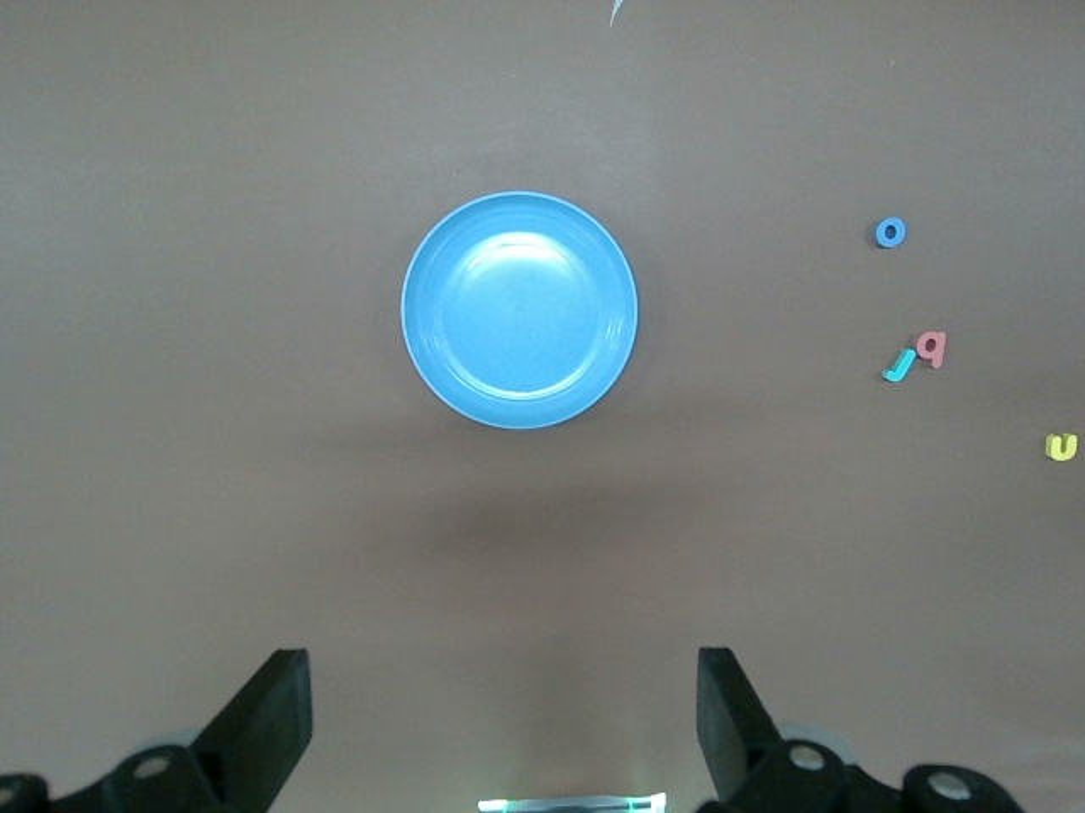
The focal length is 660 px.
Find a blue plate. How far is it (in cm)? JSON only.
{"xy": [521, 309], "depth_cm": 56.6}
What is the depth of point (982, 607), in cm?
64.4
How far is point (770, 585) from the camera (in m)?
0.633
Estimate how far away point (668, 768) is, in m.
0.677
